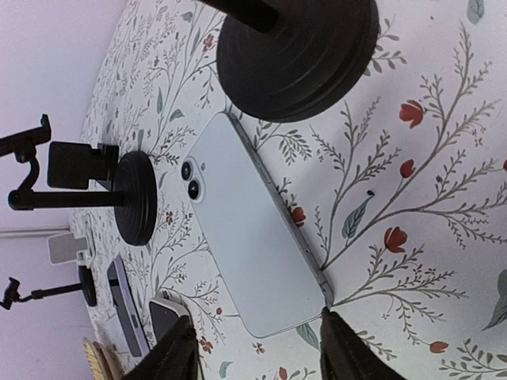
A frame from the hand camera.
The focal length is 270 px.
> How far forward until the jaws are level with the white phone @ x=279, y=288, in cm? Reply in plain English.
Along the gripper's pointing direction, the white phone @ x=279, y=288 lies ahead of the fingertips by 4.5 cm.
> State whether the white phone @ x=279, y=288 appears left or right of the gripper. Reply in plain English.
Relative to the end effector, the white phone @ x=279, y=288 falls on the right.
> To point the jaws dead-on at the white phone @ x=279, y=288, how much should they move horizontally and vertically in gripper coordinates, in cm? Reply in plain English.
The in-plane displacement from the gripper axis to the white phone @ x=279, y=288 amounts to 1.3 cm right and 2.5 cm down.
